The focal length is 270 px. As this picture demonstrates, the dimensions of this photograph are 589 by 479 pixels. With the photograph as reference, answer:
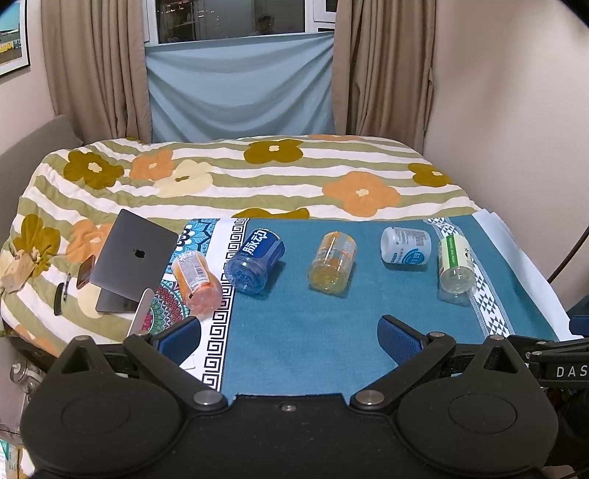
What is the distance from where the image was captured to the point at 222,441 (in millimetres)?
46

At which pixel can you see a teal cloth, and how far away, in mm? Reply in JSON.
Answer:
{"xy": [302, 324], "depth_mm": 371}

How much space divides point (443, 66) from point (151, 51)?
1.61 m

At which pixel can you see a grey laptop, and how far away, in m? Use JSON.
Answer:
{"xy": [133, 258], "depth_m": 0.641}

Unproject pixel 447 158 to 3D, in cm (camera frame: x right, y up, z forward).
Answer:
(83.5, 51.6, 121.4)

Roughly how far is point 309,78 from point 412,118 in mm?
653

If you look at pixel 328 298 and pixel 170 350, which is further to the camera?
pixel 328 298

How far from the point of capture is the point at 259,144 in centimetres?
121.8

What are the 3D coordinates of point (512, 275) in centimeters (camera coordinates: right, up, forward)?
(44.2, -4.0, 41.0)

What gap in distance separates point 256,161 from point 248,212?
1.103 feet

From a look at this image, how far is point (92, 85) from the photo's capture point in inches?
39.44

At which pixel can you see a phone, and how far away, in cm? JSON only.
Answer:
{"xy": [85, 272], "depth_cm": 67.0}

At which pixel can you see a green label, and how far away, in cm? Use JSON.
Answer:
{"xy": [455, 268], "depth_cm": 36.5}

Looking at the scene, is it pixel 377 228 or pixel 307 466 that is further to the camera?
pixel 377 228

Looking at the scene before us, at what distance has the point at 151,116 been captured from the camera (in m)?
1.39

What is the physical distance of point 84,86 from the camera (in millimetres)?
998

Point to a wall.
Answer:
[515, 92]

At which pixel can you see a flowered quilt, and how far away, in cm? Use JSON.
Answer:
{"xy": [258, 173], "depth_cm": 104.1}

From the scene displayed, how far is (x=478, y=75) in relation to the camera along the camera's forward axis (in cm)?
80.3

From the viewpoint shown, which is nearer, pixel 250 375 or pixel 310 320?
pixel 250 375

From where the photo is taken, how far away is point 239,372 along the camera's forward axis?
0.32 metres

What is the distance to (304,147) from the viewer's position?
46.35 inches

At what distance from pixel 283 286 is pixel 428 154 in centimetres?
142.0
